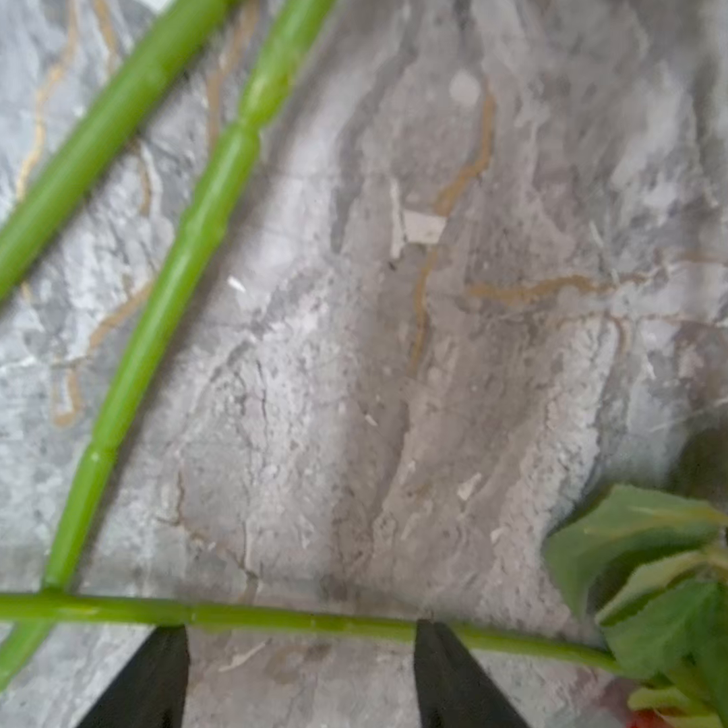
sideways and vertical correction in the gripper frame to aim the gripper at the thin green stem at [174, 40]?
Left: 1.8 centimetres and up: 9.9 centimetres.

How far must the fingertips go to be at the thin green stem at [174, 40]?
10.1 centimetres.

